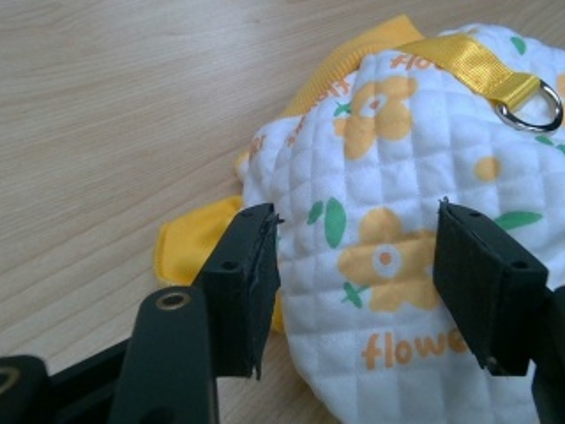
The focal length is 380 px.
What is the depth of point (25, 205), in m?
0.159
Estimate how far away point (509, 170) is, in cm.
10.0
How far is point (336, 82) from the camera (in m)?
0.141
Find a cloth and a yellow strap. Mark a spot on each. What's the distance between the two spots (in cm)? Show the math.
Cloth: pixel (384, 143), depth ~ 11.8 cm
Yellow strap: pixel (454, 52), depth ~ 12.6 cm
Difference in the image plane ~ 4.1 cm
Depth difference = 12.6 - 11.8 = 0.8 cm
Total distance = sqrt(difference in the image plane**2 + depth difference**2) = sqrt(4.1**2 + 0.8**2) = 4.2 cm
